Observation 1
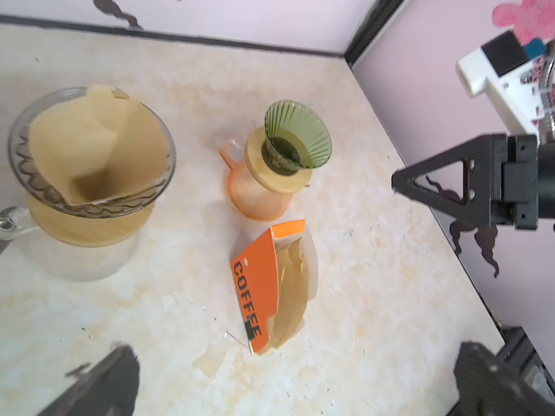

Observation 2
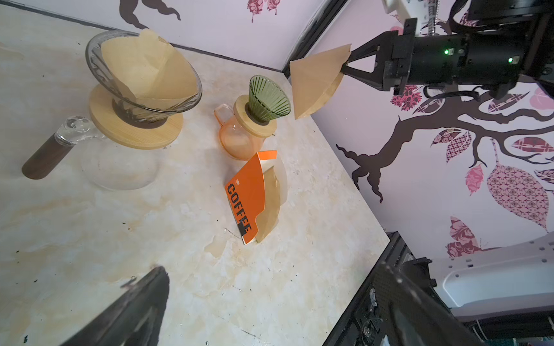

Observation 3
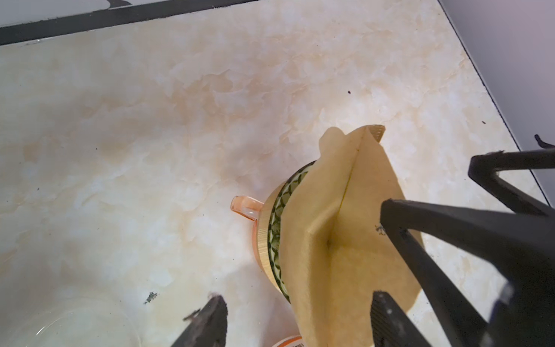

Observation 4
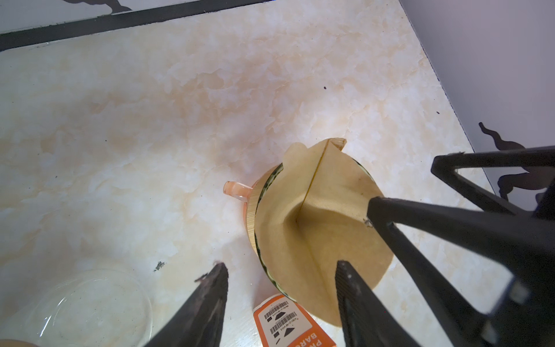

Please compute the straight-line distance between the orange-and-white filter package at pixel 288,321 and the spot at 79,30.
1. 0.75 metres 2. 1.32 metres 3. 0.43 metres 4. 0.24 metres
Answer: 3
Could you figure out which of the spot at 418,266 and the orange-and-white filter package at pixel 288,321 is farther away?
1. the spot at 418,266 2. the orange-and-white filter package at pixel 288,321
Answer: 2
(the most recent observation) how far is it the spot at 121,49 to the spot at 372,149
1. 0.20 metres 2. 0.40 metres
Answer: 2
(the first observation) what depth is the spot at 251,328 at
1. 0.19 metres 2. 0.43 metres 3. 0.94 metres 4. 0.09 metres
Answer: 2
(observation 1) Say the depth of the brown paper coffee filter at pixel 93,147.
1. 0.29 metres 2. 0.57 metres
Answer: 1
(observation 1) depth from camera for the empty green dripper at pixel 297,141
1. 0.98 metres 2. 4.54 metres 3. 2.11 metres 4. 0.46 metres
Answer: 4
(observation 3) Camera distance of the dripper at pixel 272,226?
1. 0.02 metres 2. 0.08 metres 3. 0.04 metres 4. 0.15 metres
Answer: 4
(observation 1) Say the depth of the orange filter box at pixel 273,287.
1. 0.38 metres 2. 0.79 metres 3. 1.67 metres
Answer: 1
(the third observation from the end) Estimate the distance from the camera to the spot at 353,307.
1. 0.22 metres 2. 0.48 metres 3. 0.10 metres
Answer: 2
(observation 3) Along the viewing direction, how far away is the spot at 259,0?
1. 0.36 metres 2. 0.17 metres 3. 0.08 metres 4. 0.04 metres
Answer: 1
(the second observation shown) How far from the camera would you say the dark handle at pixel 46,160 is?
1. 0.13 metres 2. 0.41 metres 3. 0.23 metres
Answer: 3
